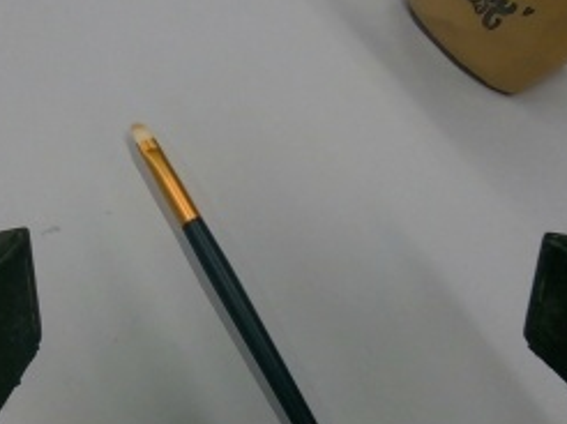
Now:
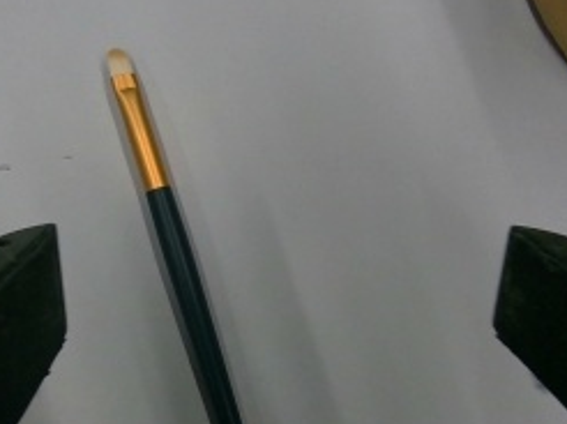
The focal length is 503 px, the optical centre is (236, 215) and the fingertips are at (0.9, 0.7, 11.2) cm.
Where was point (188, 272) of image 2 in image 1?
[234, 286]
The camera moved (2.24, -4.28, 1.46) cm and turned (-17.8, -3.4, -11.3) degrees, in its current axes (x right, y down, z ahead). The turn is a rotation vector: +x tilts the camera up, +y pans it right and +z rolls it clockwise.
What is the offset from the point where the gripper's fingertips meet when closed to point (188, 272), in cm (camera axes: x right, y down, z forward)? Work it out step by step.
In image 1: (234, 286)
Lens distortion: small
With the camera's turn undone = (234, 286) rotated by (17.8, 3.4, 11.3) degrees = (266, 131)
Shift in y = 131 − 272 = -141 px
Pixels from centre = 131 − 215 = -84 px
Depth = (focal length × move down − pixels from centre × move ahead) ÷ shift = (503 × (-4.28) − (-84) × 1.46) ÷ (-141) = (-2152.84 − (-122.64)) ÷ (-141) = -2030.2 ÷ (-141) = 14.4 cm
Right of the camera = (x − centre x) × depth ÷ focal length = (188 − 236) × 14.4 ÷ 503 = -1.4 cm
Down from the camera = (y − centre y) × depth ÷ focal length = (272 − 215) × 14.4 ÷ 503 = 1.6 cm
Offset = (right, down, depth) − fingertips = (-1.4, 1.6, 14.4) − (0.9, 0.7, 11.2) = (-2.3, 0.9, 3.2) cm
Is that point where the fingertips would close? no
